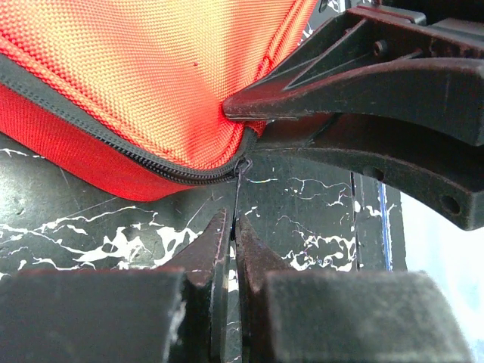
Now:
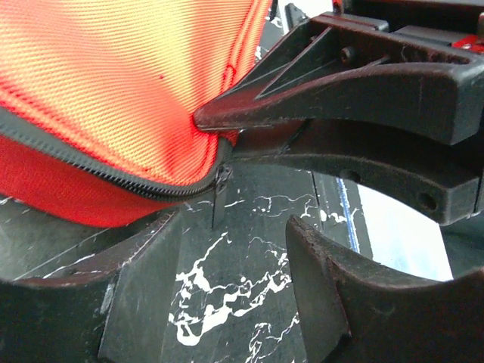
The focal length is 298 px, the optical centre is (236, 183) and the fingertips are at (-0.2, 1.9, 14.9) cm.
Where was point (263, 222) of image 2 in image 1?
[294, 203]
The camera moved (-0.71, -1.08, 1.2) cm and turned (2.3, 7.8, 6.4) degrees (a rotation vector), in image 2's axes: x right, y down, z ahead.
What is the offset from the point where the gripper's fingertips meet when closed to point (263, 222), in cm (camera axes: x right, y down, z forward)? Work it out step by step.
Match in image 1: (294, 203)
Lens distortion: small
Corrected for the turn = (294, 203) rotated by (-2.3, -7.8, -6.4) degrees = (255, 210)
Shift in y = 210 - 222 = -12 px
Pixels from centre = 210 - 183 = 27 px
Depth = (focal length * move down - pixels from centre * move ahead) / shift = (298 * (-1.08) - 27 * 1.2) / (-12) = (-321.84 - 32.4) / (-12) = -354.24 / (-12) = 29.5 cm
Right of the camera = (x - centre x) * depth / focal length = (263 - 236) * 29.5 / 298 = 2.7 cm
Down from the camera = (y - centre y) * depth / focal length = (222 - 183) * 29.5 / 298 = 3.9 cm
From the fingertips = (right, down, depth) - fingertips = (2.7, 3.9, 29.5) - (-0.2, 1.9, 14.9) = (2.9, 2.0, 14.6) cm
If I closed now, would that point be between the fingertips? no
